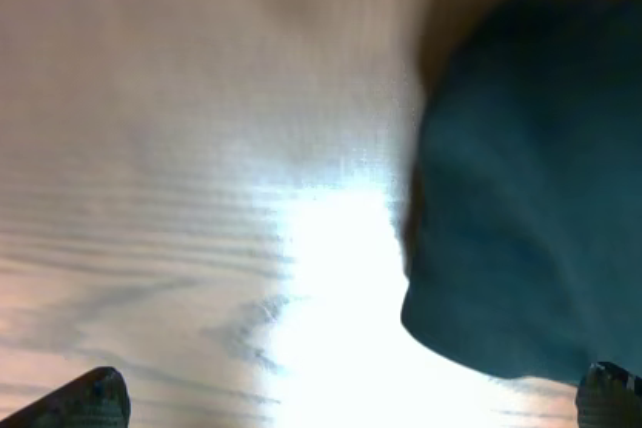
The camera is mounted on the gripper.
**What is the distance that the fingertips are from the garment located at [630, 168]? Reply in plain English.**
approx 13.7 cm

